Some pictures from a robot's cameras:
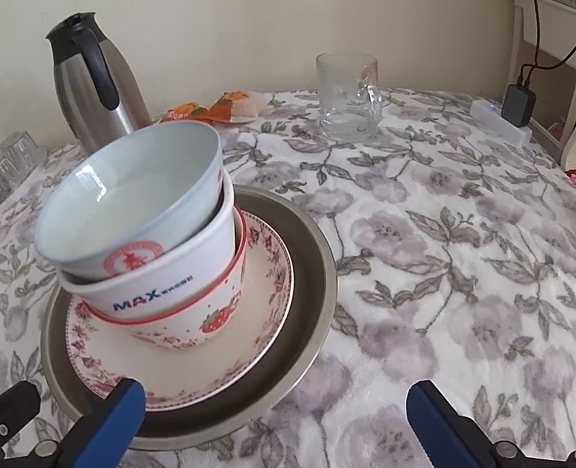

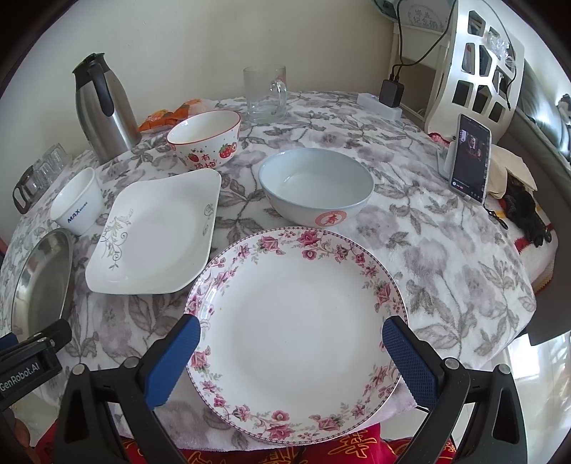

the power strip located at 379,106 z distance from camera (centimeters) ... 40.6
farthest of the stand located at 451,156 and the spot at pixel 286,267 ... stand located at 451,156
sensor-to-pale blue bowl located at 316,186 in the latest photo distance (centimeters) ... 23.5
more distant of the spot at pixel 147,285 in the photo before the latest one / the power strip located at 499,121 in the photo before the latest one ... power strip located at 499,121 in the photo before the latest one
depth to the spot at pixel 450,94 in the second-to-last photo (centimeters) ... 53.8
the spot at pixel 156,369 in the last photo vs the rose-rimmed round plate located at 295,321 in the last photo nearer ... spot at pixel 156,369 in the last photo
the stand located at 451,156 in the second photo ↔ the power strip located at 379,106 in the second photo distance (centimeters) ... 23.8
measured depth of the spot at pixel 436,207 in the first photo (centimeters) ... 31.5
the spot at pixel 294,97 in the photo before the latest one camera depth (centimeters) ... 54.4
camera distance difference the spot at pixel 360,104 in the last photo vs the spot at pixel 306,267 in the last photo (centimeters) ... 24.1
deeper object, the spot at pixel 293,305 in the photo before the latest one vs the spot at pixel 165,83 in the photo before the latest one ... spot at pixel 165,83 in the photo before the latest one
